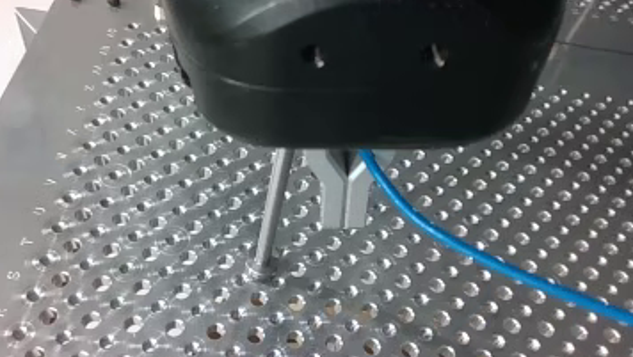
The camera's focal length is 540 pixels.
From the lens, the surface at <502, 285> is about 318 millimetres away.
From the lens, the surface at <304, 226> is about 319 millimetres away.
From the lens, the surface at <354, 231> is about 323 millimetres away.
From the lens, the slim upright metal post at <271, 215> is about 257 millimetres away.
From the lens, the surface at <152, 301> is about 273 millimetres away.
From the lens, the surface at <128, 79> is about 368 millimetres away.
